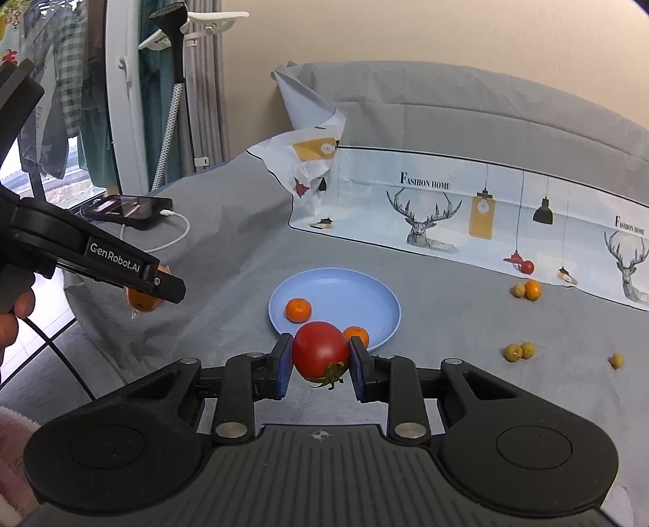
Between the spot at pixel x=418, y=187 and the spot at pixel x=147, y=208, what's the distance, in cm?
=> Measured point to point, the spot at pixel x=418, y=187 and the spot at pixel x=147, y=208 are 59 cm apart.
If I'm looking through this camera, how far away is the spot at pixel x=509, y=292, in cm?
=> Measured from the camera, the spot at pixel x=509, y=292 is 50 cm away.
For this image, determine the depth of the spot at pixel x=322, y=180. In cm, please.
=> The distance from the camera to the spot at pixel x=322, y=180 is 78 cm.
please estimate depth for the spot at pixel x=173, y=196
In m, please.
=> The spot at pixel x=173, y=196 appears at a camera distance of 0.44 m.
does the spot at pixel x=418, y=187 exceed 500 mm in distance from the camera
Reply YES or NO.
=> YES
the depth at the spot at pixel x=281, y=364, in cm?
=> The estimated depth of the spot at pixel x=281, y=364 from the camera is 11 cm.
